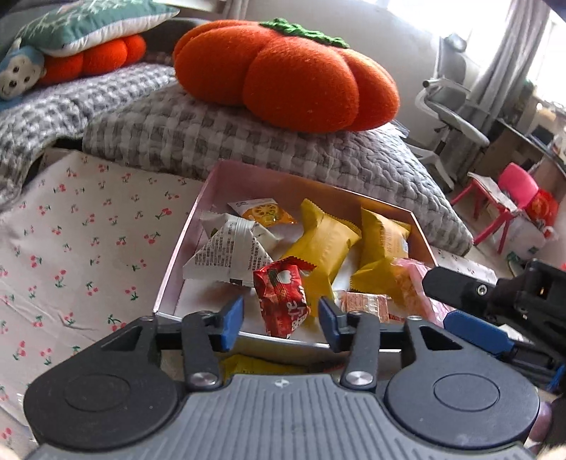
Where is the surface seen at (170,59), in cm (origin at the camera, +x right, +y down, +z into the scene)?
(-29.8, -49.2, 54.6)

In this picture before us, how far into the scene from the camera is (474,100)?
4.573 ft

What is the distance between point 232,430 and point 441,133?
198.9 centimetres

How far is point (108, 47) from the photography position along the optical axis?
36.0cm

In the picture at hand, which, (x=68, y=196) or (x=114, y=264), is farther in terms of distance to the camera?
(x=68, y=196)

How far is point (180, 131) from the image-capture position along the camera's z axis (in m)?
0.29

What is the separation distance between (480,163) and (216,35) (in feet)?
7.33

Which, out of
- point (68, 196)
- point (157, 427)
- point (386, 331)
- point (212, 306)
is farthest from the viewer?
point (68, 196)

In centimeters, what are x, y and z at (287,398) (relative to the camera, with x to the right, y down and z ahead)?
(0.2, 3.7, 5.3)

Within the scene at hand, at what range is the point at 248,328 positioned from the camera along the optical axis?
190 millimetres

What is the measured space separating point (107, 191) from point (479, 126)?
90.08 inches

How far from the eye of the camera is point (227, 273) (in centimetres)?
18.8

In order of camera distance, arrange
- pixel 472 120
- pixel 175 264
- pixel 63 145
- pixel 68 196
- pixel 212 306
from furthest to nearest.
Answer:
pixel 472 120 → pixel 63 145 → pixel 68 196 → pixel 212 306 → pixel 175 264

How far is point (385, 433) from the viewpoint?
0.04m

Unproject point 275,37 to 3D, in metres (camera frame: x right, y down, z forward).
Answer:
(-0.006, -0.268, 0.272)

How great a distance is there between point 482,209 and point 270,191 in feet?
5.99

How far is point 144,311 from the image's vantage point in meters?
0.18

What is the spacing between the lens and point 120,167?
287 millimetres

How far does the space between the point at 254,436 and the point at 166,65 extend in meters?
0.77

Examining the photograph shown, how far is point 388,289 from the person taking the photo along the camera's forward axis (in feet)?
0.76

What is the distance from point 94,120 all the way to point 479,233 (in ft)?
5.86

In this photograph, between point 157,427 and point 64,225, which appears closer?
point 157,427
